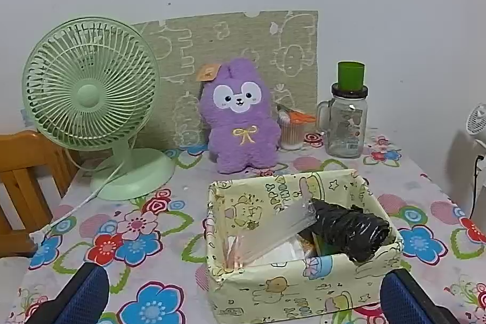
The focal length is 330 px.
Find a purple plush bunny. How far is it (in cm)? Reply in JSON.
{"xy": [237, 98], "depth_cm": 60.1}
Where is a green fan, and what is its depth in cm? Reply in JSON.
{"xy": [92, 74], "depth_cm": 41.4}
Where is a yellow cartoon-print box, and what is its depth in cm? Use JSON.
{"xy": [293, 289], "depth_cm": 29.8}
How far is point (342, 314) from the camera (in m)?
0.338
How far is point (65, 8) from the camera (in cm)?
54.3
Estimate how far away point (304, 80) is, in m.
0.694
